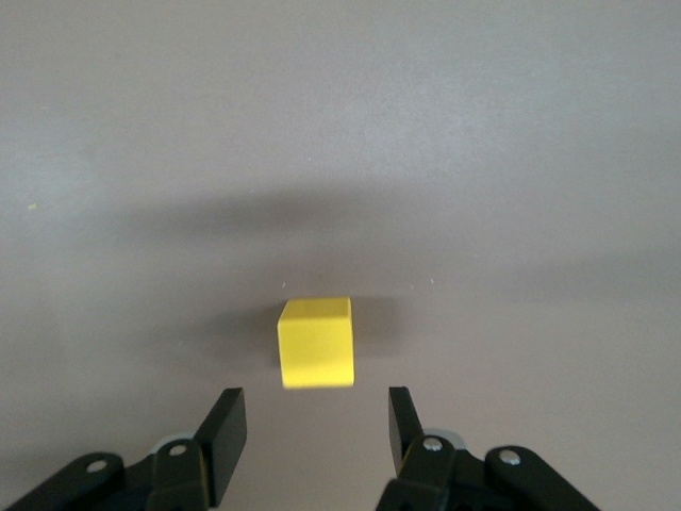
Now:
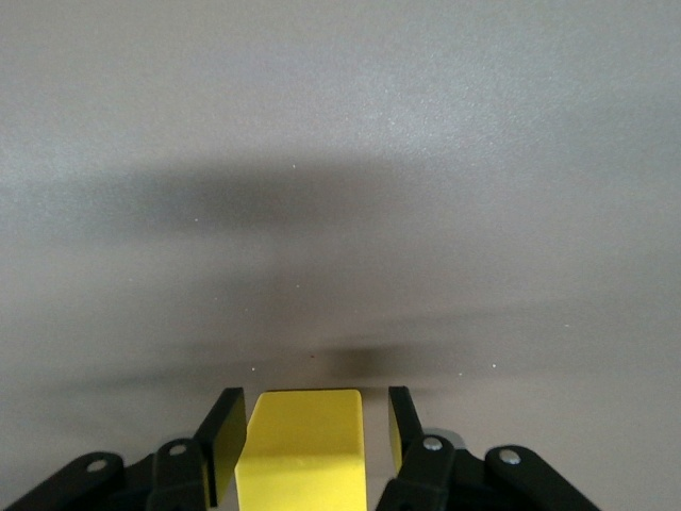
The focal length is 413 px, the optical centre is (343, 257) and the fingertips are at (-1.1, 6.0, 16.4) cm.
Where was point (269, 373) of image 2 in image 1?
[294, 288]
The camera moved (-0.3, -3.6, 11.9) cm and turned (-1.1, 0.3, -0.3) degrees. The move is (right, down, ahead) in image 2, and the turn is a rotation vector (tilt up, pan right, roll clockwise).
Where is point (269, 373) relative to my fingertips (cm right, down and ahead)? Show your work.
Same point in image 1: (294, 288)
Lens distortion: small
With the camera's turn undone = (294, 288) rotated by (1.1, -0.3, 0.3) degrees = (292, 280)
Disparity in y = 280 − 373 = -93 px
Pixels from centre = 280 − 257 = 23 px
Depth = (focal length × move down − pixels from centre × move ahead) / disparity = (413 × (-3.6) − 23 × 11.9) / (-93) = (-1486.8 − 273.7) / (-93) = -1760.5 / (-93) = 18.9 cm
Right of the camera = (x − centre x) × depth / focal length = (269 − 343) × 18.9 / 413 = -3.4 cm
Down from the camera = (y − centre y) × depth / focal length = (373 − 257) × 18.9 / 413 = 5.3 cm
From the fingertips = (right, down, depth) − fingertips = (-3.4, 5.3, 18.9) − (-1.1, 6.0, 16.4) = (-2.3, -0.7, 2.5) cm
If I closed now, would that point be between the fingertips? no
